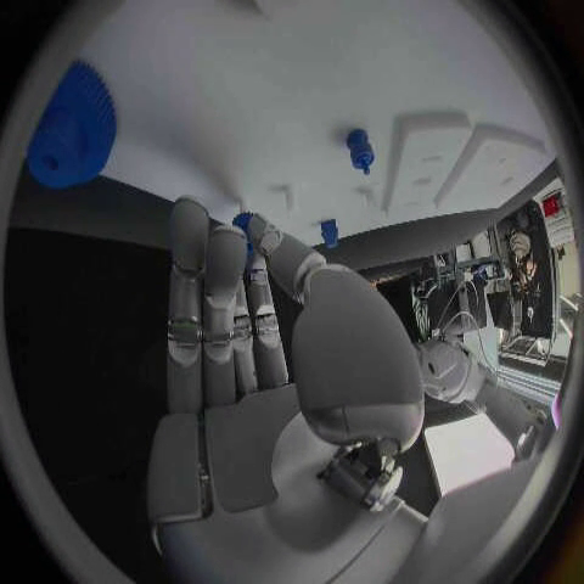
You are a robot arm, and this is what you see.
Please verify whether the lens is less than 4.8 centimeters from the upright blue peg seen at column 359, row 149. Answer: no
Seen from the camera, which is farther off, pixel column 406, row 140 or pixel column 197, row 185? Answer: pixel column 197, row 185
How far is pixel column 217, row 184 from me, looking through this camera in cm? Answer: around 10 centimeters
